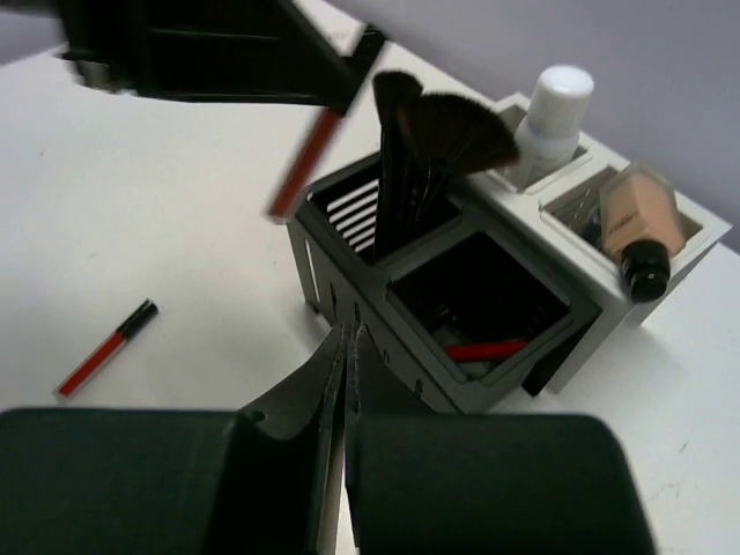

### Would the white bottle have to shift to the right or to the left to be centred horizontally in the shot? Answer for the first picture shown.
Left.

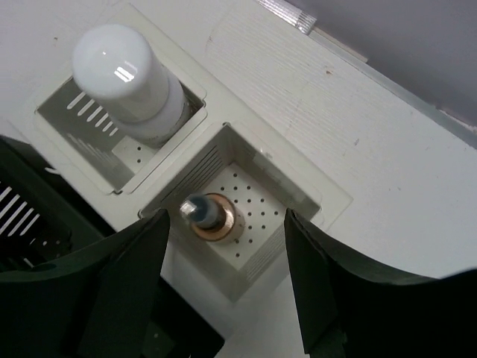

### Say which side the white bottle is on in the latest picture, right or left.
Left.

